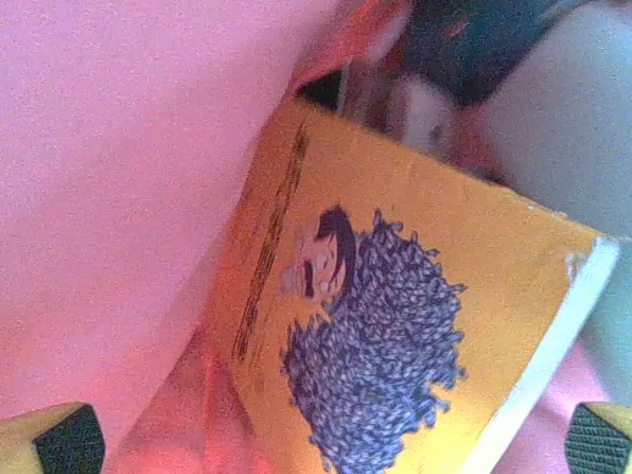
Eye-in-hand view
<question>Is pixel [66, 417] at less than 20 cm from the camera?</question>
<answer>yes</answer>
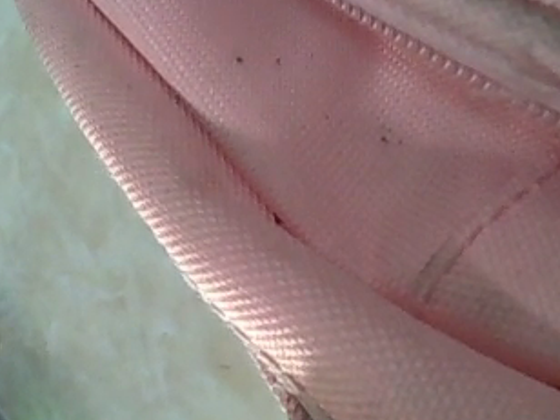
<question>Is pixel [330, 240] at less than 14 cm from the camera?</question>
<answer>yes</answer>
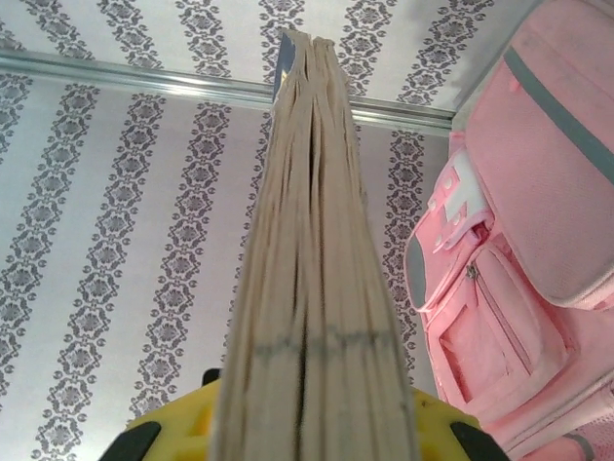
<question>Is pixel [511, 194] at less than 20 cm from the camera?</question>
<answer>no</answer>
